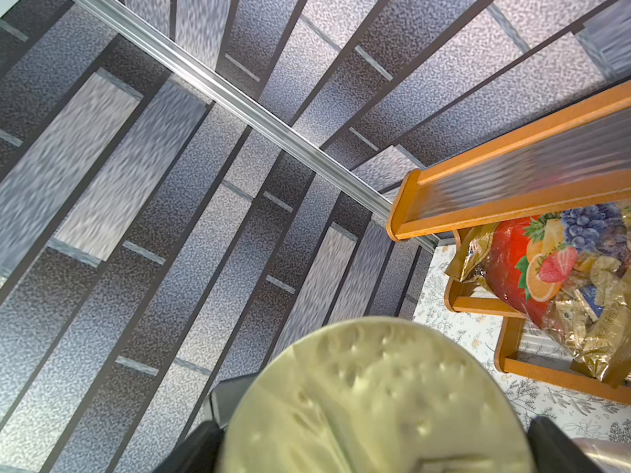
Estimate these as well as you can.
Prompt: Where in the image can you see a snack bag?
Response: column 570, row 276

